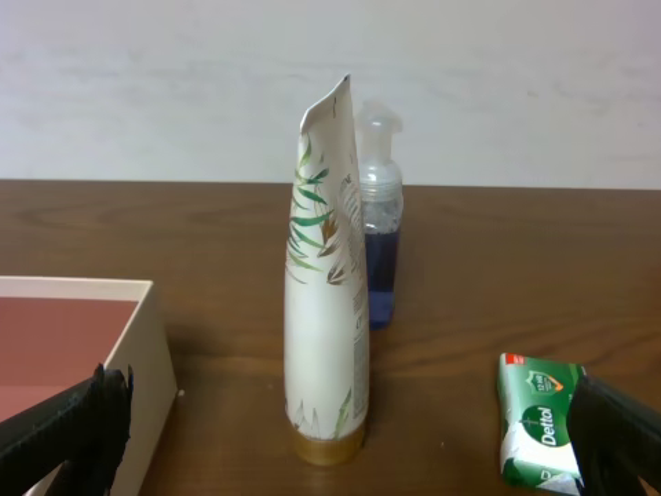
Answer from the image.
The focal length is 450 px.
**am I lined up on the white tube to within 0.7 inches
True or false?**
false

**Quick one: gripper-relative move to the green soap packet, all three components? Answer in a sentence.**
Head 4.3 inches to the right, 5.2 inches down and 4.4 inches forward.

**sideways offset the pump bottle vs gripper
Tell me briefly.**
Roughly 0.9 inches to the right.

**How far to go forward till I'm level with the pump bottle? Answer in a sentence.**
The pump bottle is 9.0 inches ahead.

